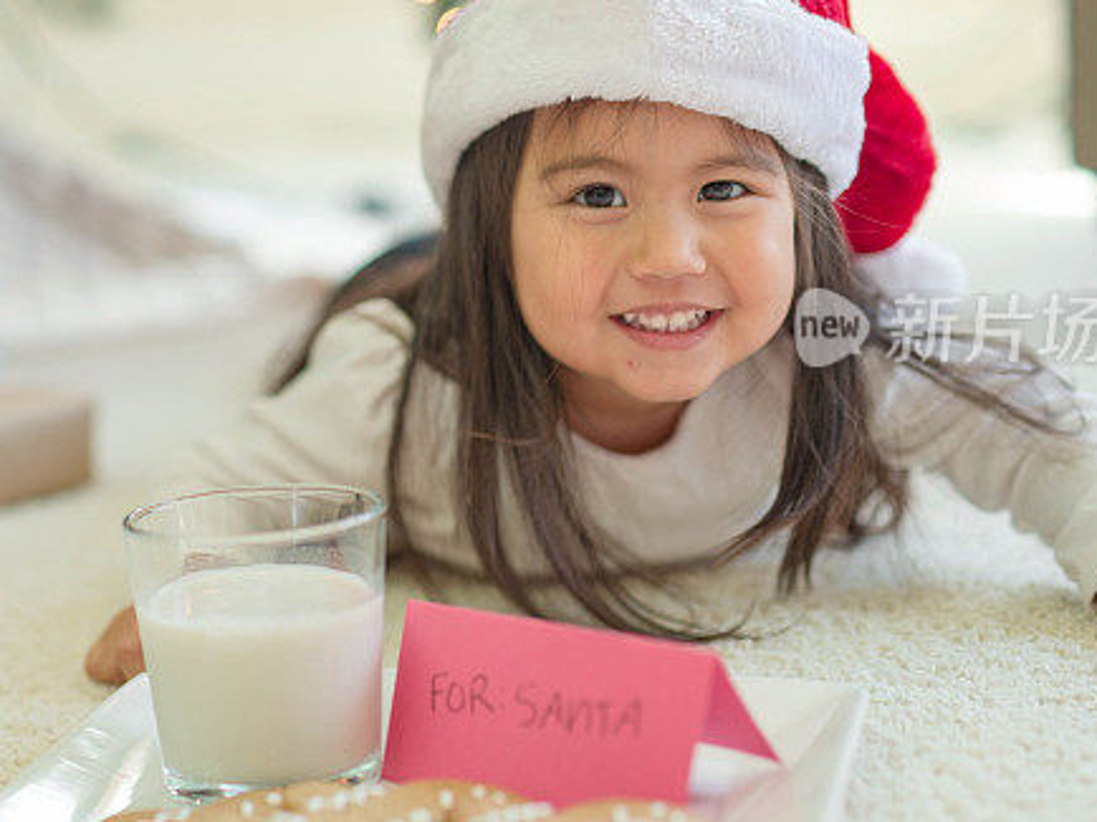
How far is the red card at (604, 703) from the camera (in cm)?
68.1
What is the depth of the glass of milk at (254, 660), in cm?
70.8
